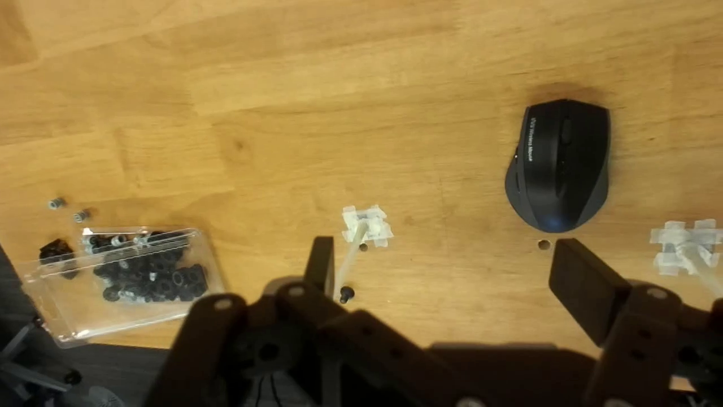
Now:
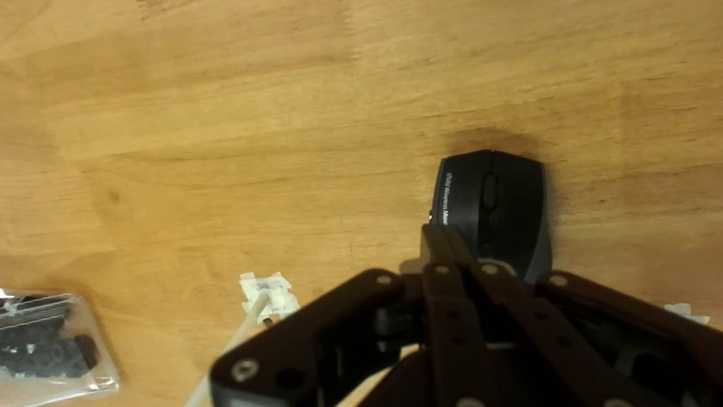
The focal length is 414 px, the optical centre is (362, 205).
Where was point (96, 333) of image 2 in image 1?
[211, 262]
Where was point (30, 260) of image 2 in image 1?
[156, 201]
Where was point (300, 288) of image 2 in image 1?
[394, 217]
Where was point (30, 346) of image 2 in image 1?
[153, 274]
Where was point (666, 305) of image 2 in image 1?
[697, 221]
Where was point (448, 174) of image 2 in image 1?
[533, 118]
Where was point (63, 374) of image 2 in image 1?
[177, 298]
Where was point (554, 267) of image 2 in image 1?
[609, 192]
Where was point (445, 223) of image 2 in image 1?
[530, 157]
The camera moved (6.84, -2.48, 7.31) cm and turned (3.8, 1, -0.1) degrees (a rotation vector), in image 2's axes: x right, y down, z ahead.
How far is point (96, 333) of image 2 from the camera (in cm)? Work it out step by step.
Match in image 1: (211, 262)
Lens distortion: small
With the camera's turn undone = (211, 262) rotated by (-3.8, -1, 0.1) degrees = (201, 290)
Shift in x = 201 − 96 = 105 px
Pixels from centre = 201 − 362 = -161 px
Depth = (focal length × move right − pixels from centre × move ahead) ÷ shift = (414 × 6.84 − (-161) × 7.31) ÷ 105 = (2831.76 − (-1176.91)) ÷ 105 = 4008.67 ÷ 105 = 38.2 cm
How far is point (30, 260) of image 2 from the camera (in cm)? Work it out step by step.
Match in image 1: (156, 201)
Lens distortion: small
With the camera's turn undone = (156, 201) rotated by (-3.8, -1, 0.1) degrees = (147, 228)
Shift in x = 147 − 30 = 117 px
Pixels from centre = 147 − 362 = -215 px
Depth = (focal length × move right − pixels from centre × move ahead) ÷ shift = (414 × 6.84 − (-215) × 7.31) ÷ 117 = (2831.76 − (-1571.65)) ÷ 117 = 4403.41 ÷ 117 = 37.6 cm
